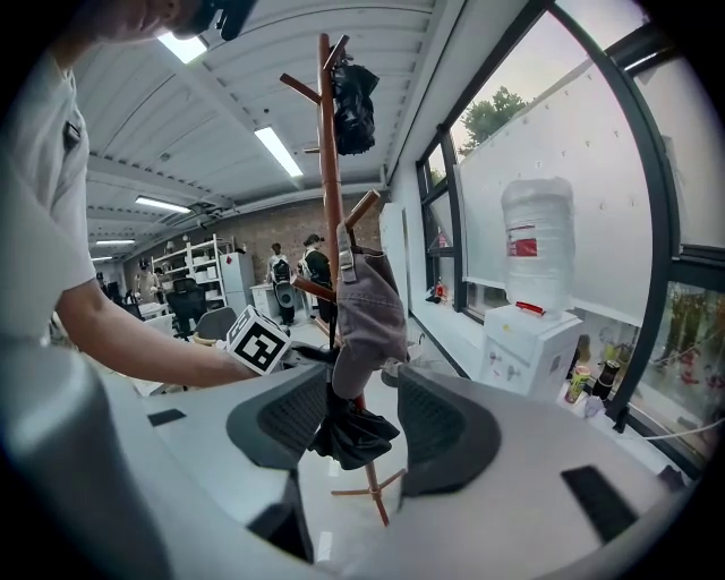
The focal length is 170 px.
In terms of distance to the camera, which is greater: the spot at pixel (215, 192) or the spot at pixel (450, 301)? The spot at pixel (215, 192)
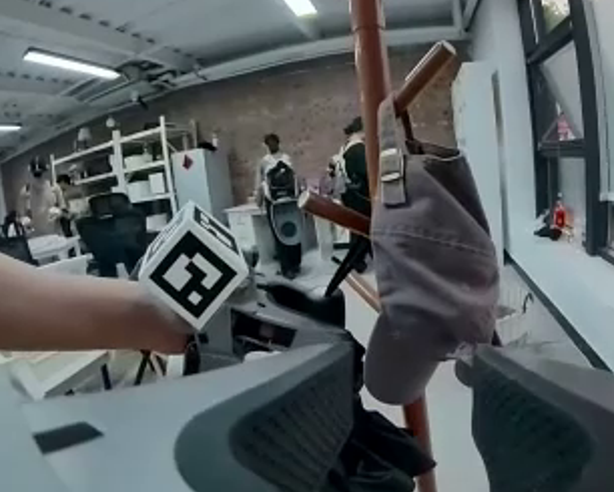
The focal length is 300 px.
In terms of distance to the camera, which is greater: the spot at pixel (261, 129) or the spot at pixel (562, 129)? The spot at pixel (261, 129)
